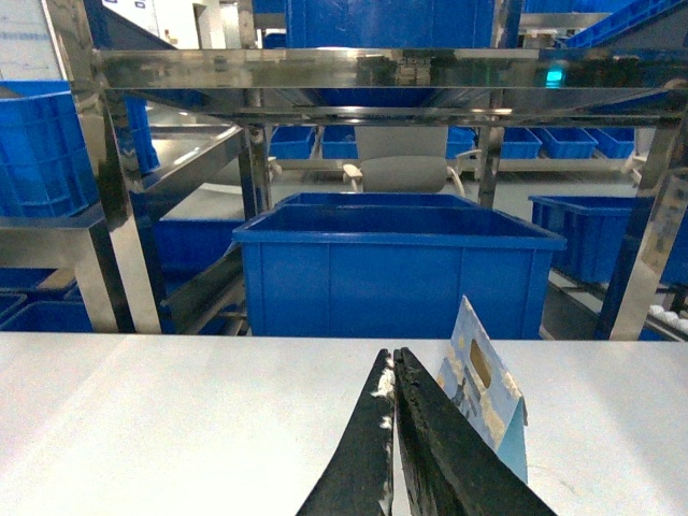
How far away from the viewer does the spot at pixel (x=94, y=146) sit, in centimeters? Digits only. 48.6
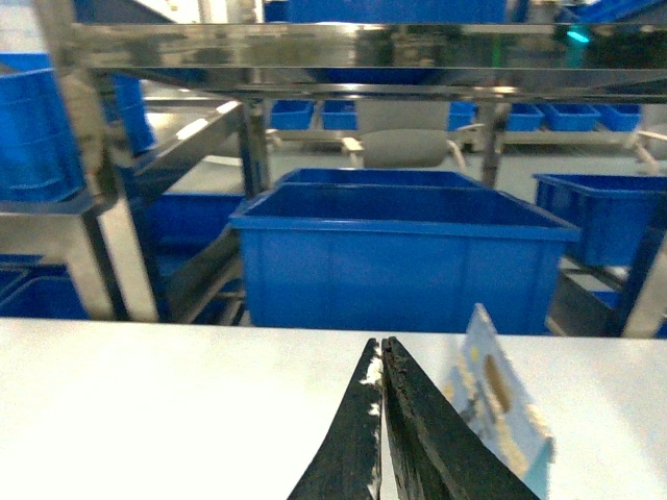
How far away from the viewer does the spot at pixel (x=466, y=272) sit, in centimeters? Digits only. 58.3
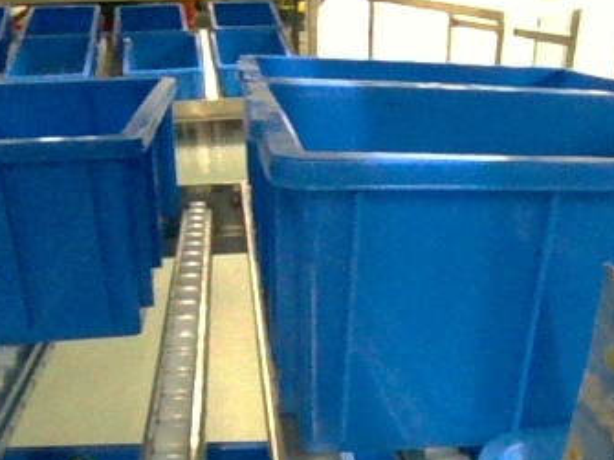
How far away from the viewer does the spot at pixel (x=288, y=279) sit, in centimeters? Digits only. 38.8
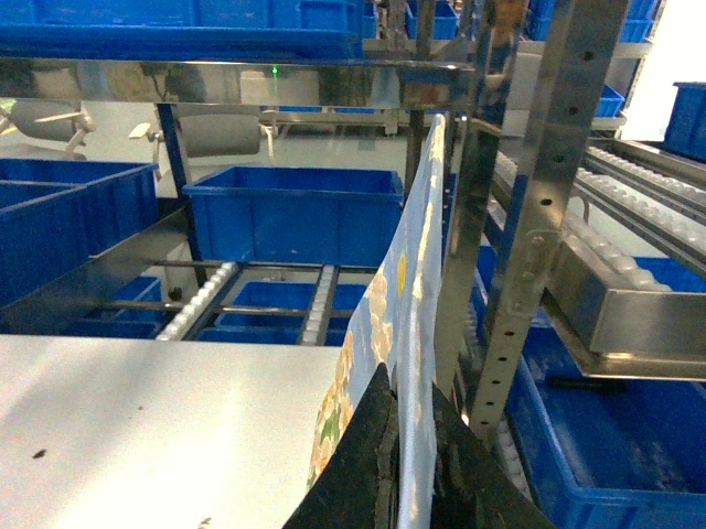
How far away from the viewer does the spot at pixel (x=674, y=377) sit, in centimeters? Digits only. 44.6
